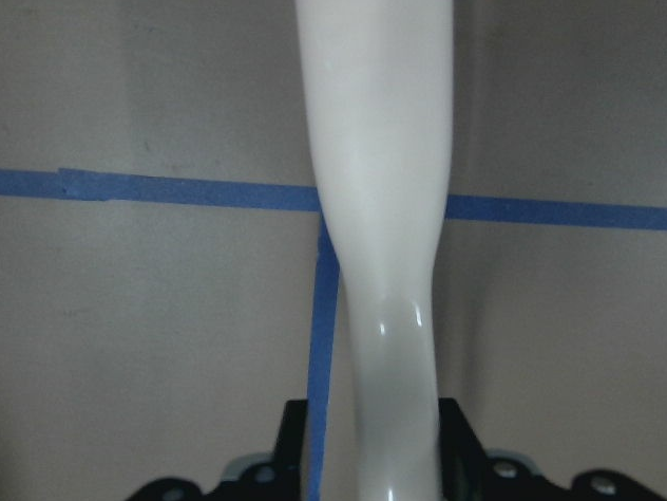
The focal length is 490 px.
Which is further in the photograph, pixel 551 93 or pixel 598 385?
pixel 598 385

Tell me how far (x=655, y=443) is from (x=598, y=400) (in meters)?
0.04

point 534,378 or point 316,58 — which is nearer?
point 316,58

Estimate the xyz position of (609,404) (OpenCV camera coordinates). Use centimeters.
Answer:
(13.3, 7.4, 23.3)

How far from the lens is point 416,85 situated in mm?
119

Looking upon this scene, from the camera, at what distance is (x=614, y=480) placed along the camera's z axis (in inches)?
4.14

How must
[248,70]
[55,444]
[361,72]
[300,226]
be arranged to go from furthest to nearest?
[55,444], [300,226], [248,70], [361,72]

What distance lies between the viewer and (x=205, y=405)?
214 millimetres

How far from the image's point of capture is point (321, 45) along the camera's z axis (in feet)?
0.39

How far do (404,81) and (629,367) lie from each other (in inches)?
7.43

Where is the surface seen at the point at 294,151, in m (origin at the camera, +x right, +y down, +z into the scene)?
(-0.014, -0.037, 0.182)

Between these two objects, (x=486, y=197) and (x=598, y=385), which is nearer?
(x=486, y=197)

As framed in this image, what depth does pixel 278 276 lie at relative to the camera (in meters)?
0.20

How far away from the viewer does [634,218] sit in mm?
203

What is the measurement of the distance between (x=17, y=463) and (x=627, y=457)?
0.29m

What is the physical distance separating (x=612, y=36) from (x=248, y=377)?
0.20 metres

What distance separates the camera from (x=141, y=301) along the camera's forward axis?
0.20m

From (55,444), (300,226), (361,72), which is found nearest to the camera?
(361,72)

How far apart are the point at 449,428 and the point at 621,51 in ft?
0.50

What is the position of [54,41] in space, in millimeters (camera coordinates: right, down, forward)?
(-94, -70, 165)

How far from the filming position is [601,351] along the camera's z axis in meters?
0.22

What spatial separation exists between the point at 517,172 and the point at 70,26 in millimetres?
170

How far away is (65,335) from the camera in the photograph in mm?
199
